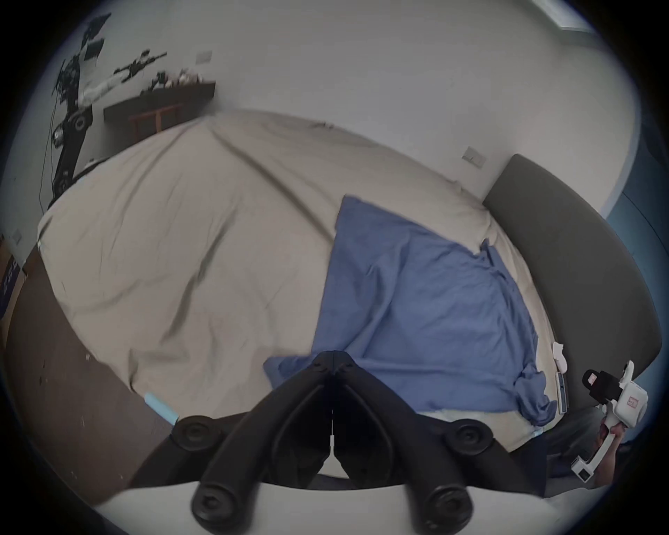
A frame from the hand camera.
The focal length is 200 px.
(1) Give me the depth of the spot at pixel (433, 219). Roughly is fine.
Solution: 0.60 m
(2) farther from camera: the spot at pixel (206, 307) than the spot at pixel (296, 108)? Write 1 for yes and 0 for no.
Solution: 0
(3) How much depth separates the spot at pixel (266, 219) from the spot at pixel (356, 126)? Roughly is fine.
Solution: 0.75 m
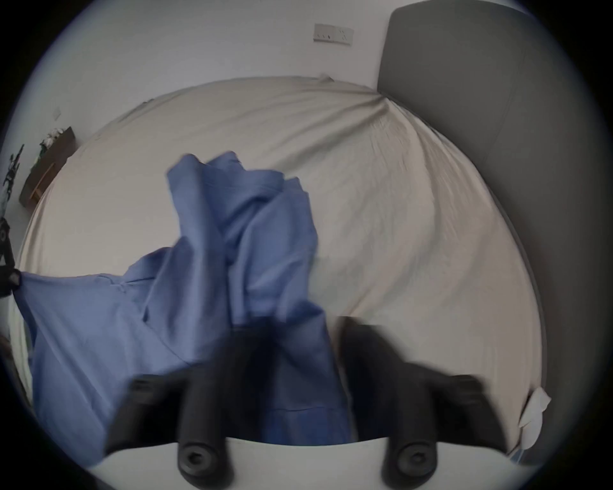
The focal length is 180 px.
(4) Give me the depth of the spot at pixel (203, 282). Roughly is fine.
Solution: 0.10 m
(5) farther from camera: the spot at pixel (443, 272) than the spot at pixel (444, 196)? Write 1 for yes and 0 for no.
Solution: 0
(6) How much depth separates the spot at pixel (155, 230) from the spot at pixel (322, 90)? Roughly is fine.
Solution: 0.31 m
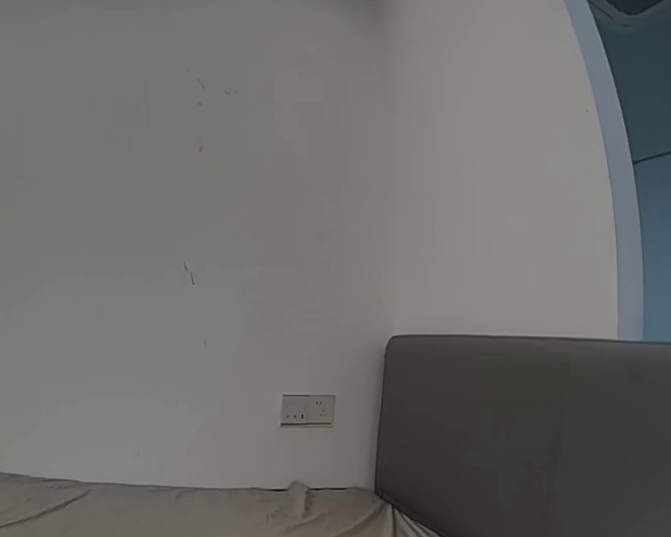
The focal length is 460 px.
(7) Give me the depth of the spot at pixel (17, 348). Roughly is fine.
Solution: 1.07 m
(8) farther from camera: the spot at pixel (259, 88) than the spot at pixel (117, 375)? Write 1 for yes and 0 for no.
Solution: 1
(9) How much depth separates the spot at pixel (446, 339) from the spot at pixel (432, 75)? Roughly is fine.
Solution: 0.22 m
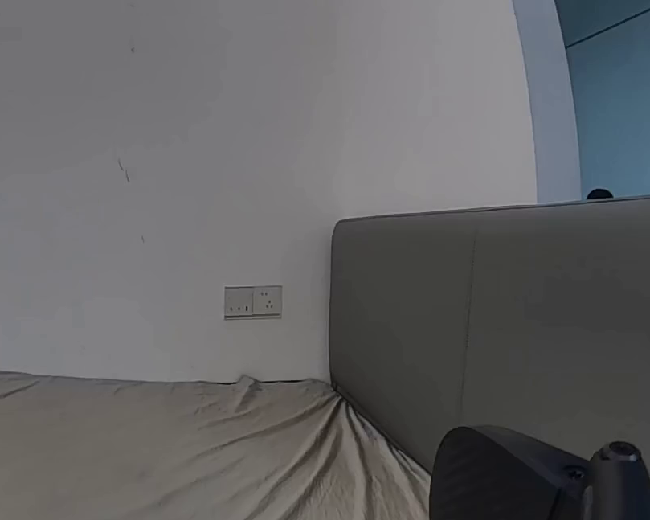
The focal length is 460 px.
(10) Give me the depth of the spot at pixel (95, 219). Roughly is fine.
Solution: 1.23 m
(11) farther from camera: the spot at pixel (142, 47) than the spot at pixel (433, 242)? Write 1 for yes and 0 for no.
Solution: 1
